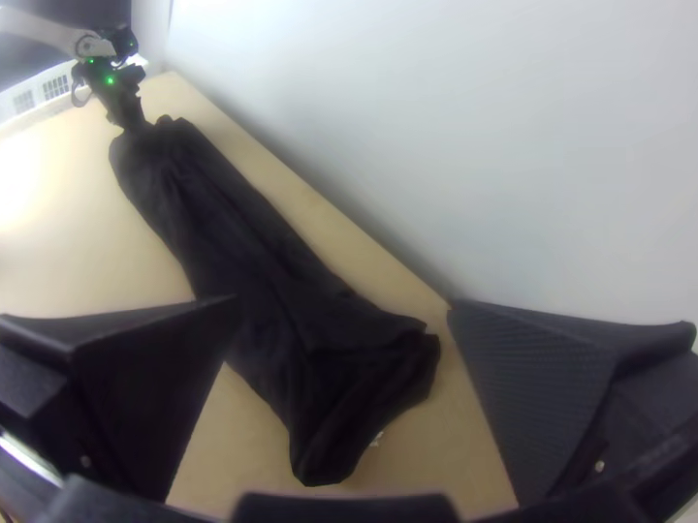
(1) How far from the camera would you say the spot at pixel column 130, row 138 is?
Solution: Estimated at 49.5 cm.
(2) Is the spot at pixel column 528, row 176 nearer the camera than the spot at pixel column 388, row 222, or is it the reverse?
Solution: the spot at pixel column 528, row 176
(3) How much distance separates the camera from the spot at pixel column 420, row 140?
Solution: The camera is 53.6 cm from the spot at pixel column 420, row 140.
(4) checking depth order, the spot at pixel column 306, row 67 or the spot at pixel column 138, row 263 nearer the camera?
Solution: That's the spot at pixel column 138, row 263.
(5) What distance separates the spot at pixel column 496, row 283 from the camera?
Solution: 58.9 cm.
